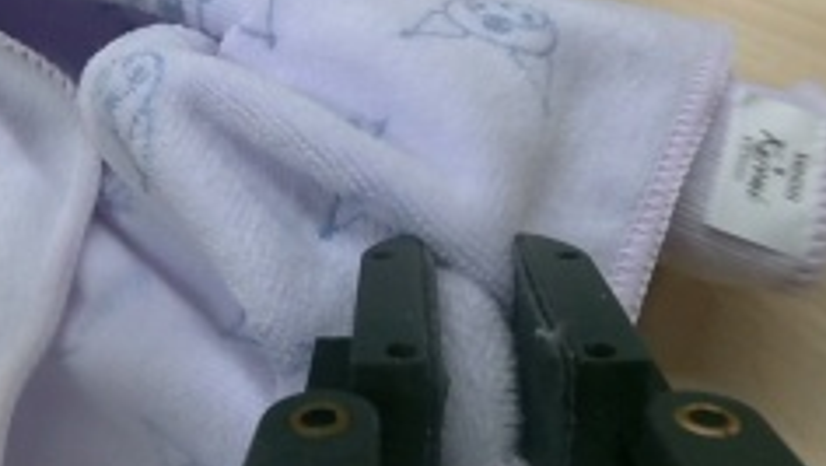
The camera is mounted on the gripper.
Which way should the cloth located at (x=197, y=103) slide to reach the nearer side edge of the photo, right or left?
Answer:
left
To drag the cloth located at (x=197, y=103) away from the centre of the photo, which way should it be pulled, right or left?
Answer:
left
